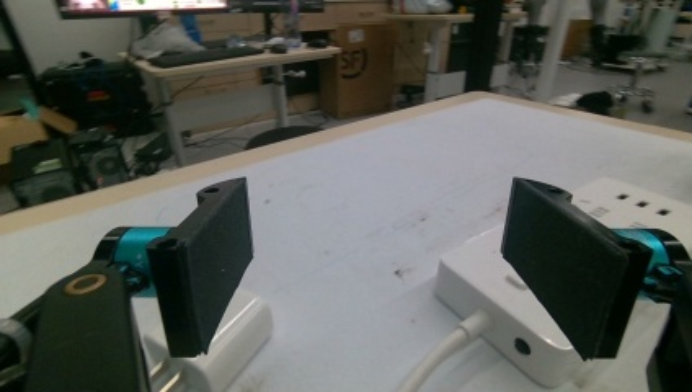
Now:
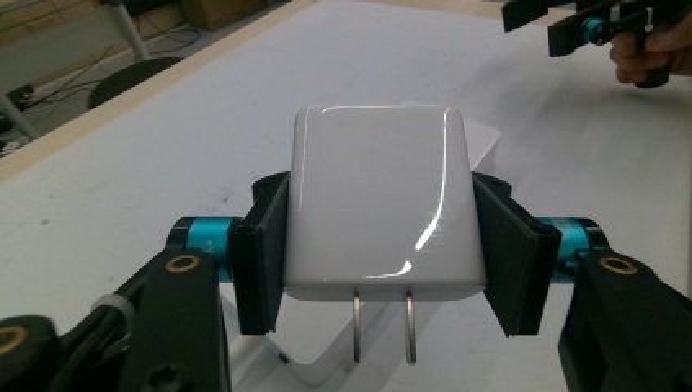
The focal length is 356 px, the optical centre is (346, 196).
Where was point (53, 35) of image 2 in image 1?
[227, 97]
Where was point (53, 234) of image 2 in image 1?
[274, 210]
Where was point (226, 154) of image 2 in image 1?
[416, 187]
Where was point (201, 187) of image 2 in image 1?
[398, 205]
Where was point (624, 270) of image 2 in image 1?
on the gripper
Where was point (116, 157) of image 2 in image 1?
[320, 171]
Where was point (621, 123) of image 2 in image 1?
out of view
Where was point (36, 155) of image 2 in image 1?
[255, 157]
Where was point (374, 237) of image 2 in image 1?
out of view
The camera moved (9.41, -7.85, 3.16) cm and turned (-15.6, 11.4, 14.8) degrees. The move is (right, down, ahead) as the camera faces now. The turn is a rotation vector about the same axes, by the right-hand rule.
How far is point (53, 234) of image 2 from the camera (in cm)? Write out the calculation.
In image 1: (274, 210)
Lens distortion: small
Without the rotation = (274, 210) rotated by (15.6, -11.4, -14.8) degrees = (188, 140)
Disparity in x = 188 - 53 = 135 px
Pixels from centre = 188 - 346 = -158 px
Depth = (focal length × move right - pixels from centre × move ahead) / disparity = (356 × 9.41 - (-158) × 3.16) / 135 = (3349.96 - (-499.28)) / 135 = 3849.24 / 135 = 28.5 cm
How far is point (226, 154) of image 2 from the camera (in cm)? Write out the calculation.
In image 1: (416, 187)
Lens distortion: small
Without the rotation = (416, 187) rotated by (15.6, -11.4, -14.8) degrees = (329, 79)
Disparity in x = 329 - 226 = 103 px
Pixels from centre = 329 - 346 = -17 px
Depth = (focal length × move right - pixels from centre × move ahead) / disparity = (356 × 9.41 - (-17) × 3.16) / 103 = (3349.96 - (-53.72)) / 103 = 3403.68 / 103 = 33.0 cm
